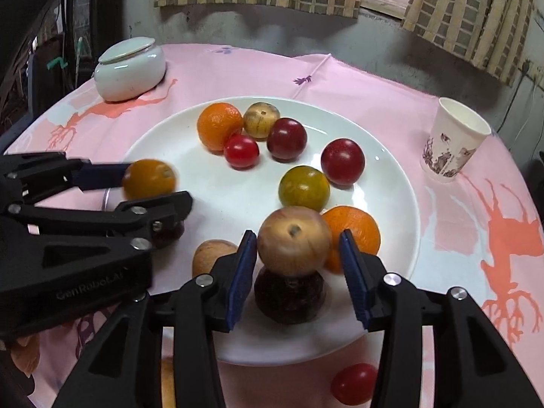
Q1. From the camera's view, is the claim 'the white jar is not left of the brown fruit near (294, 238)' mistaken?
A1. yes

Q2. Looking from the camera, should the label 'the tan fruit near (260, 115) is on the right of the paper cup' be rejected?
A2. yes

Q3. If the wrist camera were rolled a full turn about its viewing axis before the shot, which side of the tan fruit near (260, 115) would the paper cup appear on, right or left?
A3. right

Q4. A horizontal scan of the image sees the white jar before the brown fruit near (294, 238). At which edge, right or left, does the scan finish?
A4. right

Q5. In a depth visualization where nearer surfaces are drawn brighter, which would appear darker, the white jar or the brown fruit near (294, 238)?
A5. the white jar

